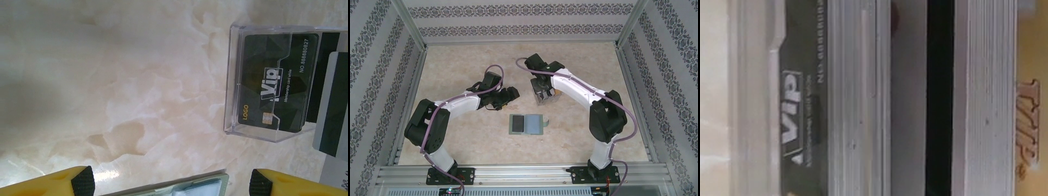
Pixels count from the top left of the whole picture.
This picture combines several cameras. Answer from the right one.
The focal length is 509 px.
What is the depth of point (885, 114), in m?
0.15
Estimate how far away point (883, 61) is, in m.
0.15
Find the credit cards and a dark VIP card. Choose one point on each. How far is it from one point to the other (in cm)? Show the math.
Credit cards: pixel (968, 108), depth ≈ 14.6 cm
Dark VIP card: pixel (802, 108), depth ≈ 16.1 cm
Gap in the image plane ≈ 5.0 cm
Depth gap = 16.1 - 14.6 = 1.5 cm
Straight-line distance = √(gap in the image plane² + depth gap²) = √(5.0² + 1.5²) = 5.2 cm
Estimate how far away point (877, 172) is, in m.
0.14
